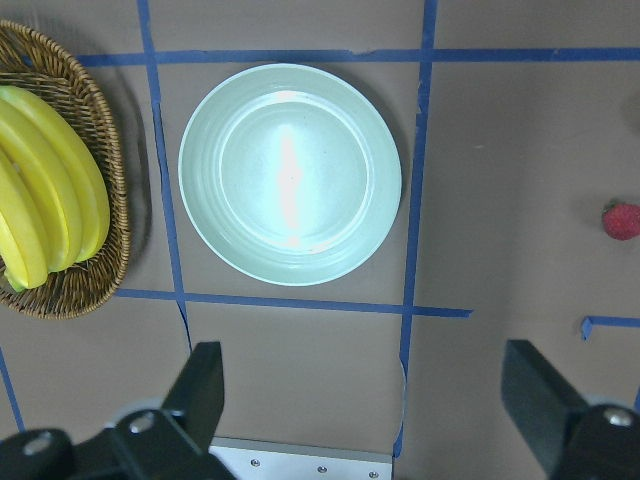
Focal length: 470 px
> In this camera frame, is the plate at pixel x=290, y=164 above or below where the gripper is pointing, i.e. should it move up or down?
up
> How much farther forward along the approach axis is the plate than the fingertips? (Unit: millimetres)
275 mm
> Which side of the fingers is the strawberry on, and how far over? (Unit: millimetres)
right 226 mm
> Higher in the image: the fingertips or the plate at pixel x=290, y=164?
the plate at pixel x=290, y=164
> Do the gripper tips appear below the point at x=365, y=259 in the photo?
yes
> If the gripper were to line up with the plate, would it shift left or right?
left
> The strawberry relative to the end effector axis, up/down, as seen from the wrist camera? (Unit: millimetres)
up 9 mm
